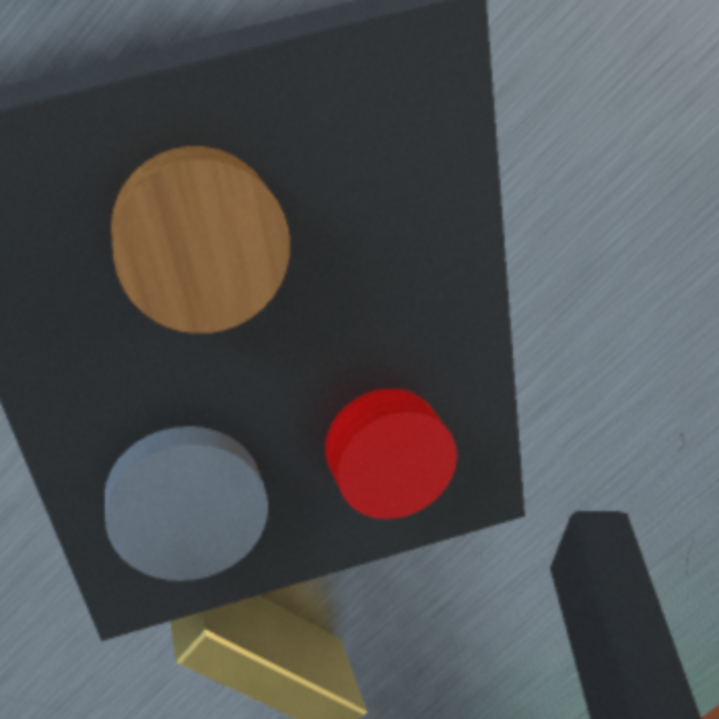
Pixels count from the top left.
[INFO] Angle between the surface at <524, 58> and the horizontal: 0 deg
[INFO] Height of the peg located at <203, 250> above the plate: 1.2 centimeters
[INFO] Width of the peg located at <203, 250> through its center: 3.1 centimeters
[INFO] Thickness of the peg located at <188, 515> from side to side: 3.4 centimeters
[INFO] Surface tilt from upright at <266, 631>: 0 deg
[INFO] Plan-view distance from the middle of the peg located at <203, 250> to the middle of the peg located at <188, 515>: 5.8 centimeters
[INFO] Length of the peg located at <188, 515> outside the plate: 0.8 centimeters
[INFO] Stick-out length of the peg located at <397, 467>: 1.1 centimeters
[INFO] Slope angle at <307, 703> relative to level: 0 deg
